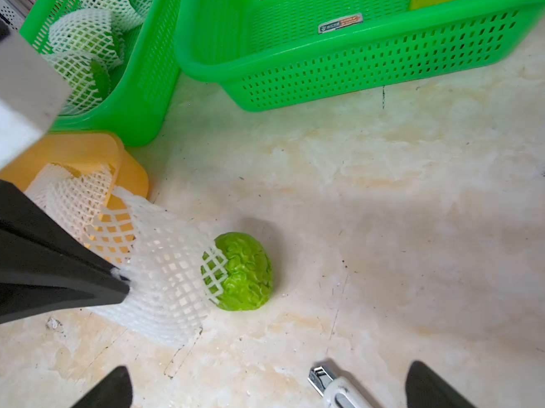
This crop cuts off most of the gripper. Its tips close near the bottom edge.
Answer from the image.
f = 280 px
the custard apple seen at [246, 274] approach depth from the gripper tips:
13 centimetres
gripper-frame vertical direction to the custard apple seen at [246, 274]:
Down
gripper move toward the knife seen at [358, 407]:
Right: 7 centimetres, down: 13 centimetres, forward: 7 centimetres
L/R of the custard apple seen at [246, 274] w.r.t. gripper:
Left
